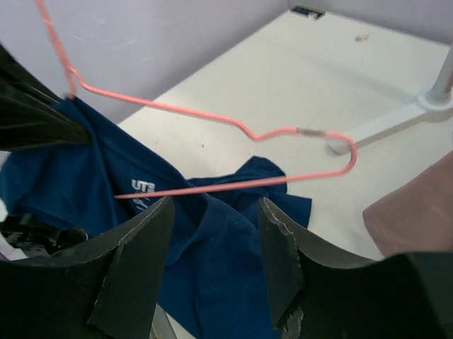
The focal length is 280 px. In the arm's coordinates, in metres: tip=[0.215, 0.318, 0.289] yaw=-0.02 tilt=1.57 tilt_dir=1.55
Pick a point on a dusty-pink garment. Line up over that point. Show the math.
Dusty-pink garment: pixel (411, 219)
Where the gripper would land: (284, 314)
Gap right in the image ≈ 0.137 m
Gap up in the image ≈ 0.043 m
Image right, in the arm's axes = (cos(yaw), sin(yaw)) = (cos(-0.02), sin(-0.02)) = (1.000, -0.020)
Image up, in the arm's axes = (-sin(yaw), cos(yaw)) = (0.020, 1.000)
Move = gap right · image right + gap up · image up = 0.137 · (1.000, -0.020) + 0.043 · (0.020, 1.000) = (0.138, 0.040) m
New position = tip + move = (0.215, 0.318) + (0.138, 0.040) = (0.353, 0.358) m
Distance to move = √(0.138² + 0.040²) = 0.144 m
Lined up before moving (within 0.02 m)? 0.144 ≥ 0.02, so no
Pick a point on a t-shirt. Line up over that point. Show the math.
T-shirt: pixel (65, 183)
Where the gripper would land: (284, 314)
Gap right in the image ≈ -0.170 m
Gap up in the image ≈ 0.079 m
Image right, in the arm's axes = (cos(yaw), sin(yaw)) = (cos(-0.02), sin(-0.02)) = (1.000, -0.020)
Image up, in the arm's axes = (-sin(yaw), cos(yaw)) = (0.020, 1.000)
Move = gap right · image right + gap up · image up = -0.170 · (1.000, -0.020) + 0.079 · (0.020, 1.000) = (-0.168, 0.082) m
New position = tip + move = (0.215, 0.318) + (-0.168, 0.082) = (0.047, 0.400) m
Distance to move = √((-0.168)² + 0.082²) = 0.187 m
Lined up before moving (within 0.02 m)? 0.187 ≥ 0.02, so no
